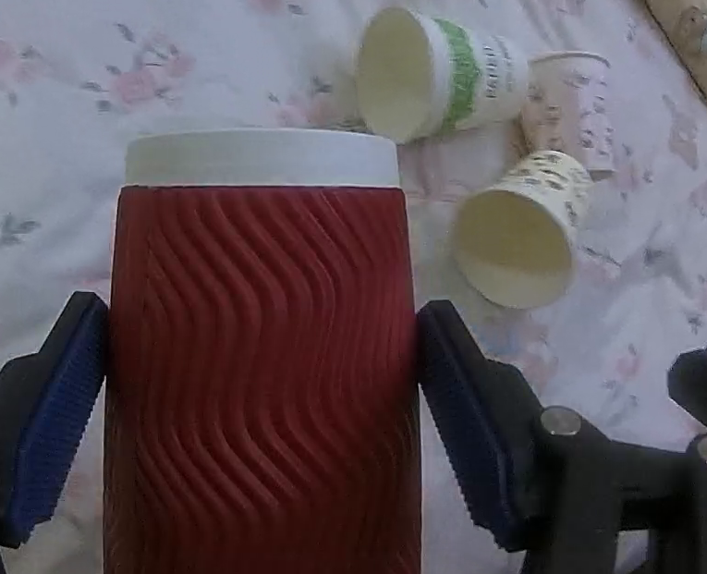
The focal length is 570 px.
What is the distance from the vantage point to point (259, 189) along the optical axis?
90 millimetres

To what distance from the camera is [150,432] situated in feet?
0.301

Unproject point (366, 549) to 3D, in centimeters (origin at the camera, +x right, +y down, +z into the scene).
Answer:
(0.4, 4.8, 9.7)

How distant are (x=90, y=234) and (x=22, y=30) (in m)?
0.111

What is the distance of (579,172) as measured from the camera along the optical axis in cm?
29.8

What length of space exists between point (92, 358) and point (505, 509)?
0.075 m

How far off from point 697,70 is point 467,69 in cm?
32.6

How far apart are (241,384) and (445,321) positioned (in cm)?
4.2

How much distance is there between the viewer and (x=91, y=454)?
212 mm

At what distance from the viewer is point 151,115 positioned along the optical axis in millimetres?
252

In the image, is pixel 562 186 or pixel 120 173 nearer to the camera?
pixel 120 173

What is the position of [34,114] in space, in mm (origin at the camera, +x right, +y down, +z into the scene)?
(-147, -76, 225)

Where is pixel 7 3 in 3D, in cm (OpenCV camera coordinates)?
(-17.1, -13.6, 21.9)

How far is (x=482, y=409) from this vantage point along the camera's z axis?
0.291 feet

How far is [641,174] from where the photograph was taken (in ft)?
1.276

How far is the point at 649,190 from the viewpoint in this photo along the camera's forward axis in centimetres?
38.9

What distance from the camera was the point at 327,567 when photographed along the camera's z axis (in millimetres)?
93

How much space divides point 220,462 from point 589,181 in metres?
0.278

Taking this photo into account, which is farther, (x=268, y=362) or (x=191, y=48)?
(x=191, y=48)

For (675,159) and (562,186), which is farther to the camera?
(675,159)

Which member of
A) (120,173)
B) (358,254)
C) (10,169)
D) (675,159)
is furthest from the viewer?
(675,159)

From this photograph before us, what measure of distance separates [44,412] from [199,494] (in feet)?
0.093

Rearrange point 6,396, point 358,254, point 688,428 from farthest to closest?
point 688,428 > point 358,254 > point 6,396
